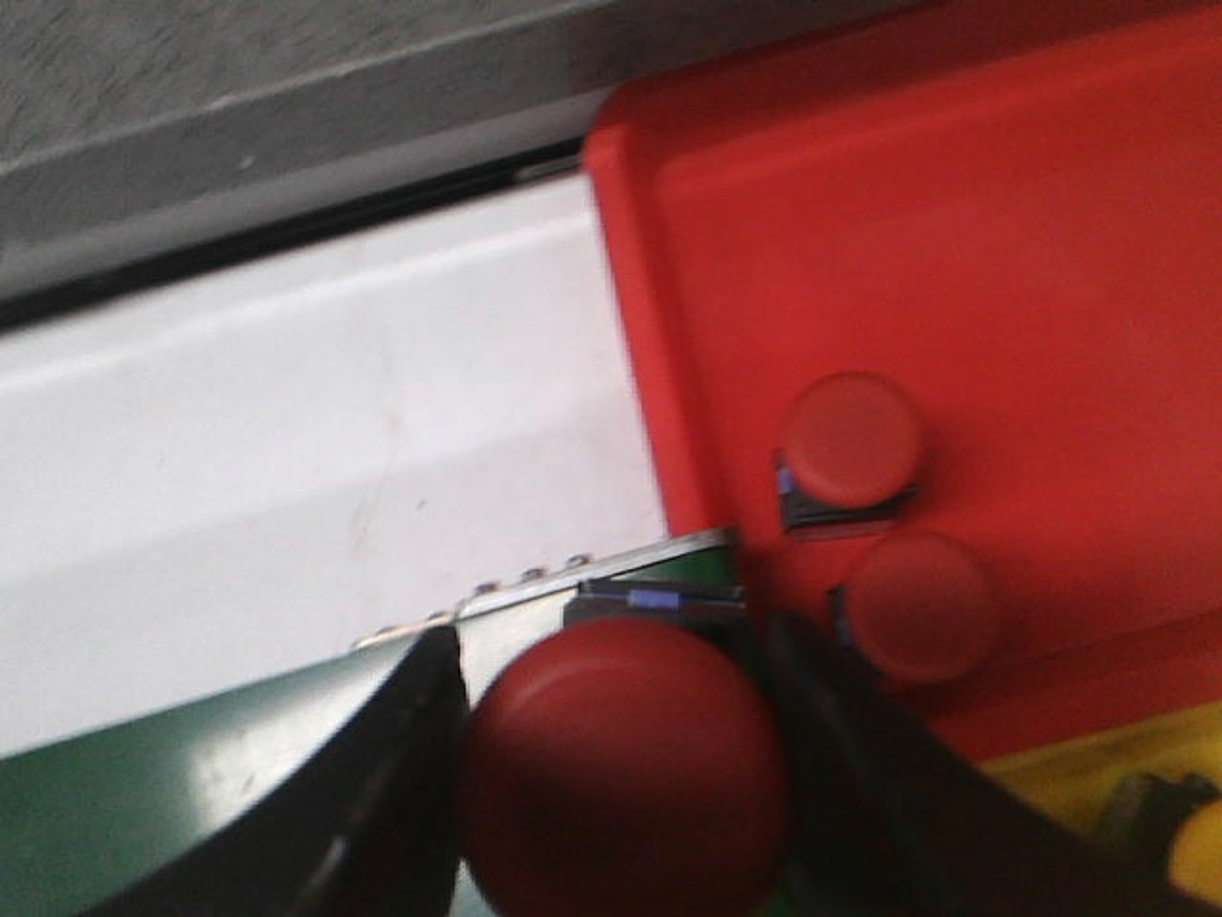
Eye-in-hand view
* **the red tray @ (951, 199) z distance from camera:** 34 cm
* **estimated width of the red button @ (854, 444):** 3 cm
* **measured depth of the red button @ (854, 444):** 24 cm
